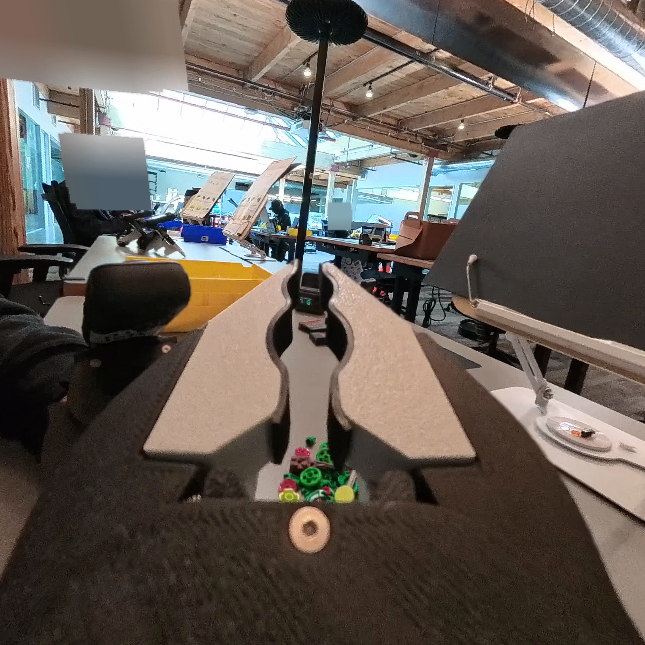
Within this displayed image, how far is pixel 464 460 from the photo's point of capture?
0.219 feet

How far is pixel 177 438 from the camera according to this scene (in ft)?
0.222

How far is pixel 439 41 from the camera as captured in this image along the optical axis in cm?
251.4

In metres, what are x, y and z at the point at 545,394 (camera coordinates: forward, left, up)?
(0.489, -0.305, -0.095)

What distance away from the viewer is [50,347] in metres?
0.297

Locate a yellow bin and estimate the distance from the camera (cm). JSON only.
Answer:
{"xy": [213, 293], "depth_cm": 59.1}

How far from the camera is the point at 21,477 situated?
0.268 meters

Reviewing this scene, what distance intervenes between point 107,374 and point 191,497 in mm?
175

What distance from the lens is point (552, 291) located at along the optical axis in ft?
1.244

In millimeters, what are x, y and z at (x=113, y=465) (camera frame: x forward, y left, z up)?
(63, 38, -26)

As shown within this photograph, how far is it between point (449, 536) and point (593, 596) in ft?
0.066

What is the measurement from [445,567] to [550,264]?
0.431 m

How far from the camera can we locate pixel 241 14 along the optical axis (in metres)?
3.968

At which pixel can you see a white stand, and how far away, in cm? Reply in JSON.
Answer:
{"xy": [608, 459], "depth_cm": 39.2}

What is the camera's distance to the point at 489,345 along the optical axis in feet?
7.758

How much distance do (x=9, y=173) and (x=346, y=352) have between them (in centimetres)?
206.1
